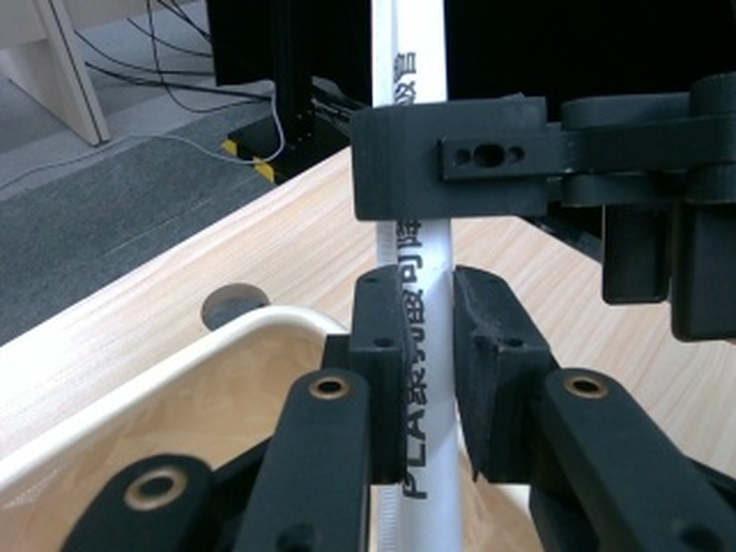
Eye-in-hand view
Prompt: For this image, determine the depth of pixel x=17, y=198. (in inches) No need to be exact.
Response: approximately 55 inches

Prompt: Judging from the image, how far is pixel x=635, y=254 from pixel x=698, y=300, in inches? No need to be exact.
Response: approximately 2 inches

Prompt: Which has more distance from the camera: pixel x=86, y=42 or pixel x=686, y=244?
Response: pixel x=86, y=42

Prompt: Depth estimate for pixel x=118, y=359, please. (in inches) No need to be exact.
Response: approximately 13 inches

Prompt: Tell me how far into the scene pixel x=635, y=254 sits, measured from the camera. (in inches) No need to be exact.
Response: approximately 6 inches

Prompt: How far is pixel x=219, y=192 from me, looking through this camera, in inches? No need to be exact.
Response: approximately 58 inches

Prompt: Please tell me the depth of pixel x=698, y=300 as seen from the camera. (in inches) No need to be exact.
Response: approximately 4 inches

